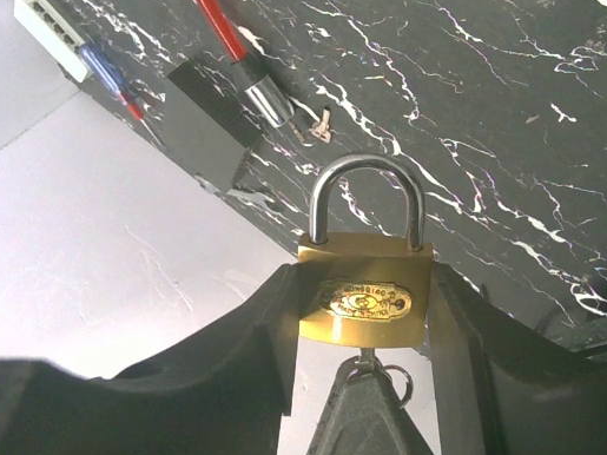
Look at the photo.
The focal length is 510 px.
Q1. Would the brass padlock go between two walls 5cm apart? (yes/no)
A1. Yes.

